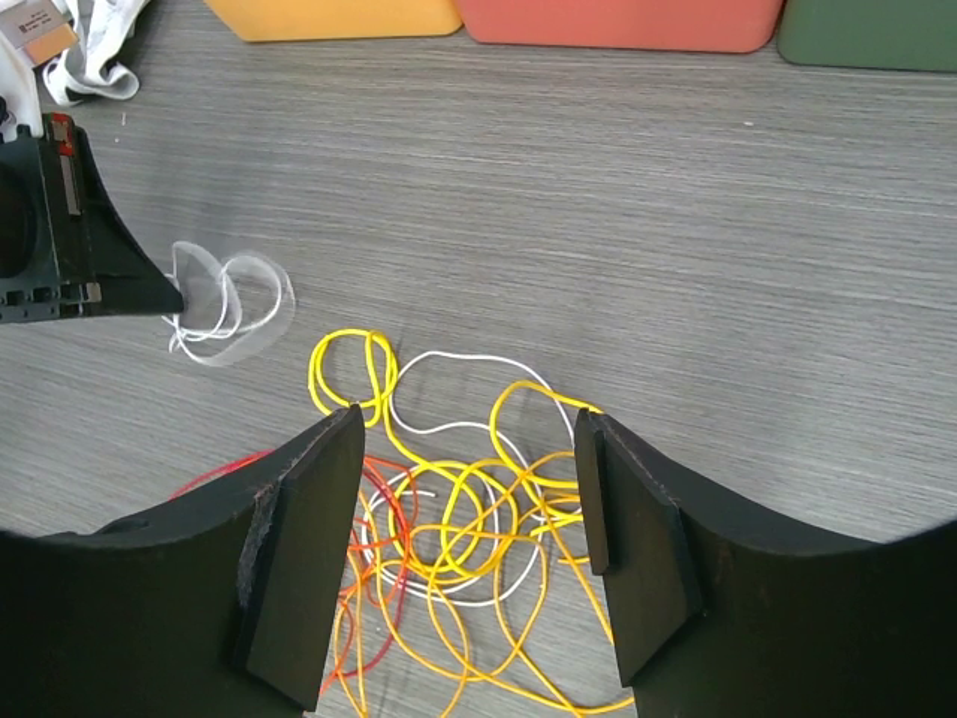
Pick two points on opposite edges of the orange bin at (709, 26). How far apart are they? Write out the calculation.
Real span ≈ 17.0 cm
Edges: (467, 26), (775, 26)
Span in the image = 775 - 467 = 308 px
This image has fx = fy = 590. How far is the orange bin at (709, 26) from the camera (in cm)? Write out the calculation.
Depth = focal length * real span / span in the image = 590 * 17.0 / 308 = 32.6 cm
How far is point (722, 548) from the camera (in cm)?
6.6
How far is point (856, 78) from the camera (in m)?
0.300
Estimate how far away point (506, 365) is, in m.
0.322
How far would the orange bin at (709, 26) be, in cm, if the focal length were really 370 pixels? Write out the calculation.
Depth = focal length * real span / span in the image = 370 * 17.0 / 308 = 20.4 cm
